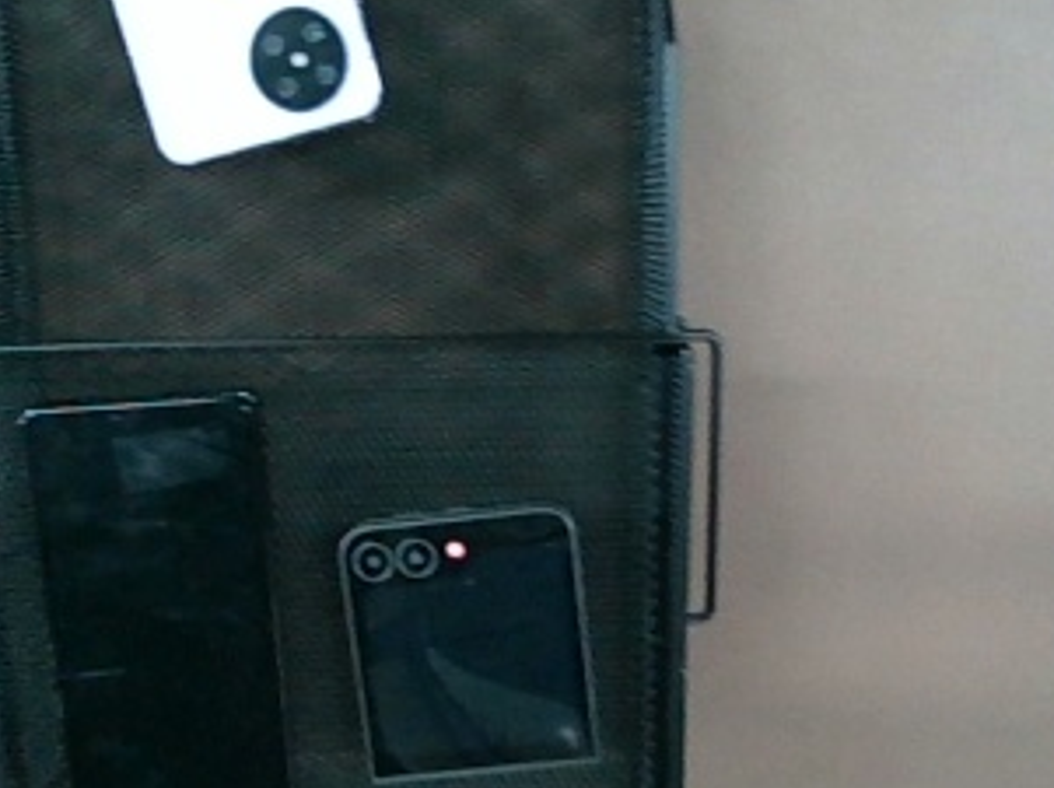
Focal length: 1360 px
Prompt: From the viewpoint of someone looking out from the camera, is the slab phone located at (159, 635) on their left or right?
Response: Left.

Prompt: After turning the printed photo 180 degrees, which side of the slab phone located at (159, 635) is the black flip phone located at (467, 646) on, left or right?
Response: Left.

